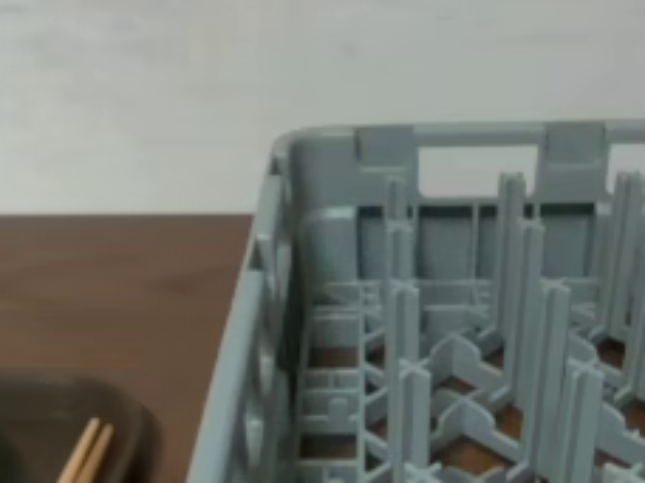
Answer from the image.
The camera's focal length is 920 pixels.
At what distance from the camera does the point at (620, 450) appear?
Looking through the camera, the point at (620, 450) is about 36.7 centimeters away.
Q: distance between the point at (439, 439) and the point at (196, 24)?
The actual distance between the point at (439, 439) and the point at (196, 24) is close to 31.3 centimeters.
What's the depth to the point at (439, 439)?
From the lens, the point at (439, 439) is about 36.9 centimeters away.
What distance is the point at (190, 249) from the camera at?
Looking through the camera, the point at (190, 249) is about 57.3 centimeters away.
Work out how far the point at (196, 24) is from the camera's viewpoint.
Measured from the camera, the point at (196, 24) is 56.5 centimeters away.
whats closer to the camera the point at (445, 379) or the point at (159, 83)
In the comparison between the point at (445, 379) and the point at (159, 83), the closer to the camera is the point at (445, 379).
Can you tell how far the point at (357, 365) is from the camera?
The point at (357, 365) sits 41.1 centimeters from the camera.
